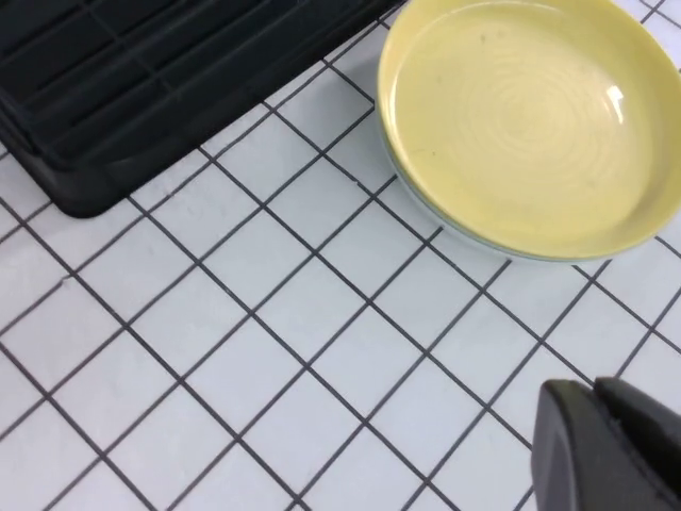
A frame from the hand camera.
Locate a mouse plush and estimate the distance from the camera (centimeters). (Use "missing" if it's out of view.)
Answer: missing
